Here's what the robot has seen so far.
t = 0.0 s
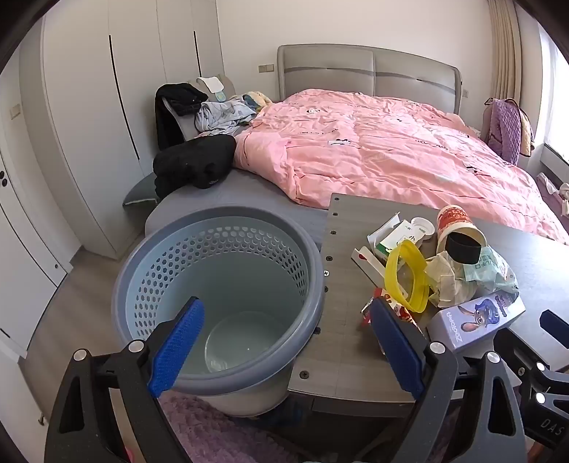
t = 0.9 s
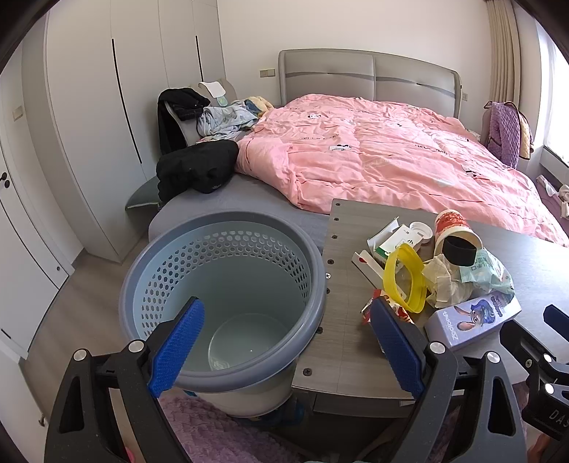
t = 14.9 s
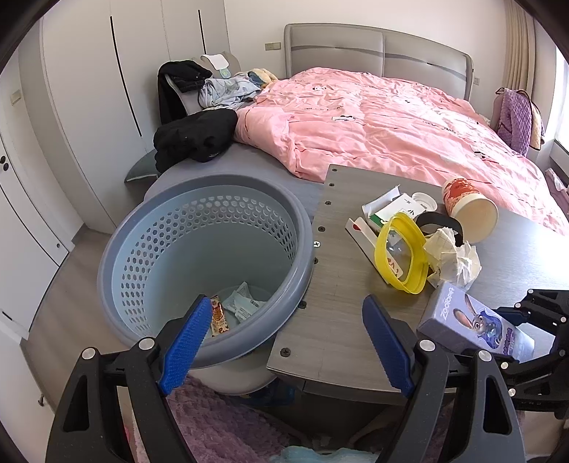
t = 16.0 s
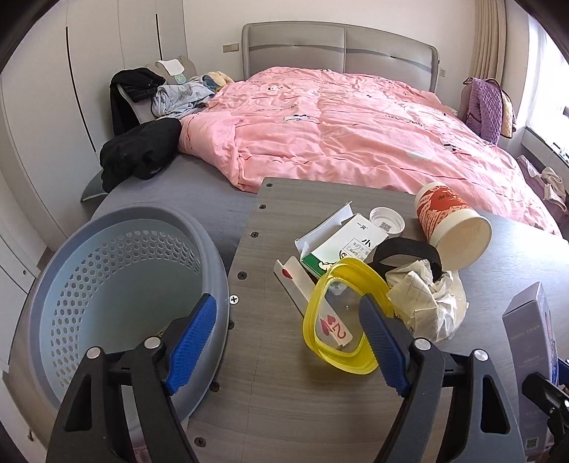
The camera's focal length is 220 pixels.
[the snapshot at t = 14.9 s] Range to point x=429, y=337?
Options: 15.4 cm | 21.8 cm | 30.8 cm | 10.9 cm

15.4 cm

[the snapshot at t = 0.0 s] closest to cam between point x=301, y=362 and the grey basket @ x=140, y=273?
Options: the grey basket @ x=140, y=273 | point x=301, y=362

point x=301, y=362

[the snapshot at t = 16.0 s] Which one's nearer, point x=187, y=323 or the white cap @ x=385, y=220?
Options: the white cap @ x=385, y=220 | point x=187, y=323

point x=187, y=323

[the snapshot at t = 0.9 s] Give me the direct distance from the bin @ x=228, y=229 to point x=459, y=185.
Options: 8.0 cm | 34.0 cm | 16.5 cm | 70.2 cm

70.2 cm

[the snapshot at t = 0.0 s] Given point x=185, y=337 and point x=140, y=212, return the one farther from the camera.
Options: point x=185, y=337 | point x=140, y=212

point x=140, y=212

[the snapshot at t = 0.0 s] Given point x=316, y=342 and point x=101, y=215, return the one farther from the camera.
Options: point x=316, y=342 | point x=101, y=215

point x=101, y=215

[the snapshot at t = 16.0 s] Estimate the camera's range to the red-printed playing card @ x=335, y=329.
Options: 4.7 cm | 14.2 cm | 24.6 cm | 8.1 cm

14.2 cm

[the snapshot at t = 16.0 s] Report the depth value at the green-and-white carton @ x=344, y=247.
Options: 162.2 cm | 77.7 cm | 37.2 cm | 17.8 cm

17.8 cm

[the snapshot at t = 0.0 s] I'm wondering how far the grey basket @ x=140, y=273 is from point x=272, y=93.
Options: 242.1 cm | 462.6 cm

242.1 cm

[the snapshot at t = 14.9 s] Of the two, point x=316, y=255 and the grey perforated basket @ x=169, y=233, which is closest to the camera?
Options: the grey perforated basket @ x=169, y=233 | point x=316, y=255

point x=316, y=255

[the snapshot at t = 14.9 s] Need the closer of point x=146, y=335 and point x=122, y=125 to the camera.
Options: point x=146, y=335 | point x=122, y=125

point x=146, y=335

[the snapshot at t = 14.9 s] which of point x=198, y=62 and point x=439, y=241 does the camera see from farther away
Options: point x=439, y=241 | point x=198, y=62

point x=198, y=62

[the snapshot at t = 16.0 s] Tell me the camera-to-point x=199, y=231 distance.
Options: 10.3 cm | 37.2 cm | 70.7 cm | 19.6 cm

19.6 cm

